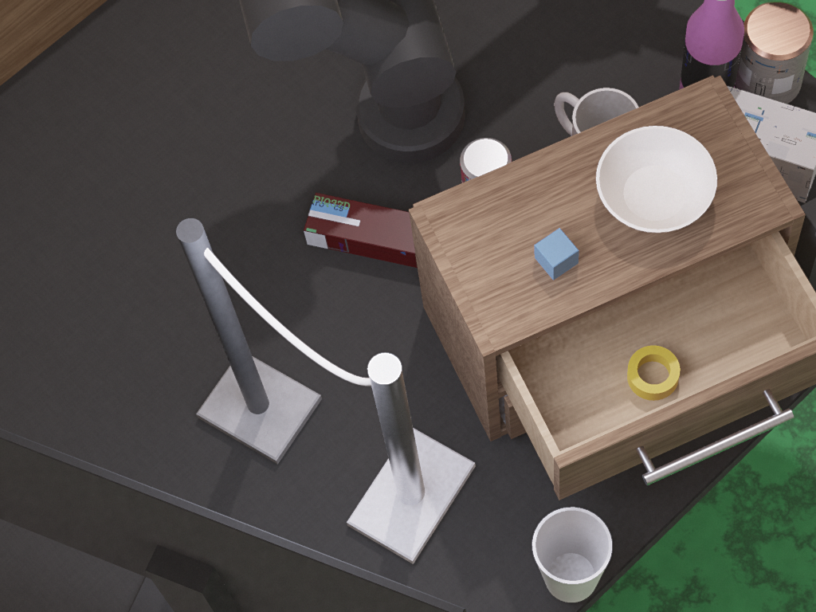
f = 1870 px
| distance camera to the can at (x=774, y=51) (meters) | 1.99 |
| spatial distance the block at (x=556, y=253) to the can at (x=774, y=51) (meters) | 0.41 |
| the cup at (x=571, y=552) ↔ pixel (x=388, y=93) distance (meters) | 0.51 |
